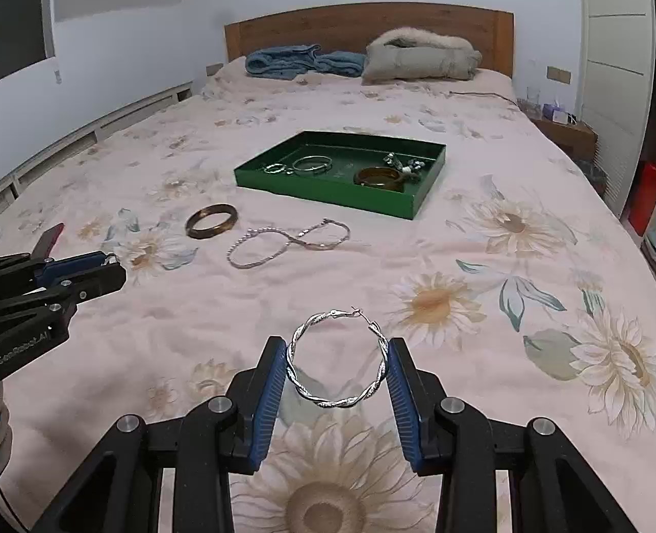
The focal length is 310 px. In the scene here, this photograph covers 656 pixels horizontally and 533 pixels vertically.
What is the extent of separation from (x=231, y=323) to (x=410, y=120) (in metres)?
0.705

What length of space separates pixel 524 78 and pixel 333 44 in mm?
1187

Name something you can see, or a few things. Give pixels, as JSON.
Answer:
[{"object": "twisted silver hoop", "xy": [336, 362]}]

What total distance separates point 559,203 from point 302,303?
0.409 m

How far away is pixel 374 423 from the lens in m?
0.194

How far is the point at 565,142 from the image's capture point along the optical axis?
1.189 meters

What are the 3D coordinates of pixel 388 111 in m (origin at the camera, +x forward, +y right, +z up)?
(0.840, 0.177, 0.459)

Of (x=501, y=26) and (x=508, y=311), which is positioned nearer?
(x=508, y=311)

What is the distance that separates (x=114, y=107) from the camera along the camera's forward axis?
1505 mm

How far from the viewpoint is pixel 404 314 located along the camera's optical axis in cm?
26.3

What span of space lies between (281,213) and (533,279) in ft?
1.036

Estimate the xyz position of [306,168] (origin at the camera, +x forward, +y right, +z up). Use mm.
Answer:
(528, -37, 170)

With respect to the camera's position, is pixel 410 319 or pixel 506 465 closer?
pixel 506 465

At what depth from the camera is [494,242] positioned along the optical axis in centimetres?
32.3

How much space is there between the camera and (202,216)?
42.8 cm

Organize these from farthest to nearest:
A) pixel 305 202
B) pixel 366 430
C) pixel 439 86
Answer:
pixel 439 86 → pixel 305 202 → pixel 366 430

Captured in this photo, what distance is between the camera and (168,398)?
0.218 m

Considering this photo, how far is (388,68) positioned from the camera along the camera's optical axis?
1190 millimetres
